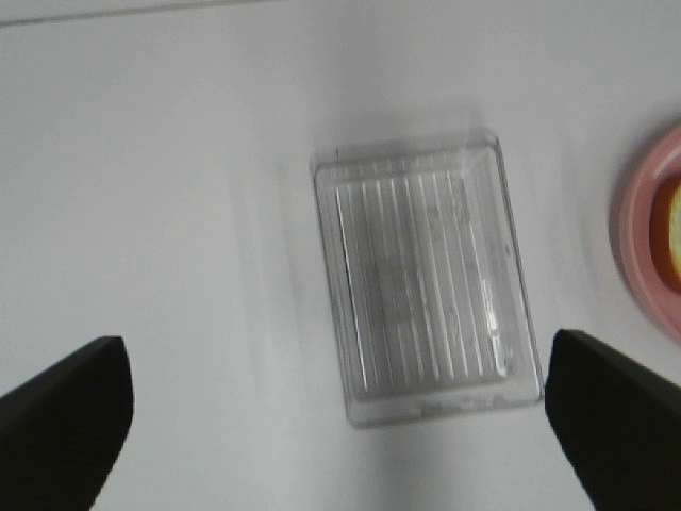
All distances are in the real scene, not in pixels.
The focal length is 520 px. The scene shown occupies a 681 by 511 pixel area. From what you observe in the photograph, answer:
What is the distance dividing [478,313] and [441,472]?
0.118 m

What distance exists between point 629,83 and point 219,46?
320 mm

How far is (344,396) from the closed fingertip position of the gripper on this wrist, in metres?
0.285

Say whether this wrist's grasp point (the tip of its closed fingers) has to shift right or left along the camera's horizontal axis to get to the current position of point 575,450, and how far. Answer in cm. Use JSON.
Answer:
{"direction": "right", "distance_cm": 4.9}

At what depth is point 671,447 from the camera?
8.1 cm

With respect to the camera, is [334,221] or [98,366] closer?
[98,366]

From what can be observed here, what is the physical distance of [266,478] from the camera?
0.386 m

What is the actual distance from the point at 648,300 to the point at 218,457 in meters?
0.334

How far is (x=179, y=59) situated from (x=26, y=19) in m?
0.124

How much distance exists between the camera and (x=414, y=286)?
0.399 meters

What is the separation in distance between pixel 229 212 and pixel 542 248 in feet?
0.788

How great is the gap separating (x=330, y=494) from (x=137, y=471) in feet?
0.462

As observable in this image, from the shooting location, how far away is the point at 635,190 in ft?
1.272

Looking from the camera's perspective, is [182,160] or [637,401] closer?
[637,401]

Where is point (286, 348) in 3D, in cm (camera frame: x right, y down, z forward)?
(-3.9, 8.7, 39.3)

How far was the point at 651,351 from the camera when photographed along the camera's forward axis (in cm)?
39.5

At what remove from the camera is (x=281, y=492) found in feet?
1.263

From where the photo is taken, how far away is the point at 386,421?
1.279 feet

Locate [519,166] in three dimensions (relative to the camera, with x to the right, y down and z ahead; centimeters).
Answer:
(14.0, -5.1, 40.8)

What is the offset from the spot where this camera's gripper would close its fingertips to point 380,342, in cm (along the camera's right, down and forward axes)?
(3.2, 5.1, 27.5)

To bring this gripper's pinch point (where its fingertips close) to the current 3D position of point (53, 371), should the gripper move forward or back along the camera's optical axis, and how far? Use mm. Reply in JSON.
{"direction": "back", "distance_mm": 22}

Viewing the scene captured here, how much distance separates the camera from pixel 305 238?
0.400 m

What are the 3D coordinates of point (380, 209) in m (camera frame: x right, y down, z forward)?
(0.032, -0.018, 0.404)

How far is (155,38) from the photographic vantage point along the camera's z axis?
1.352 ft

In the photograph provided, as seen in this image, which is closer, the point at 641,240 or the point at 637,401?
the point at 637,401
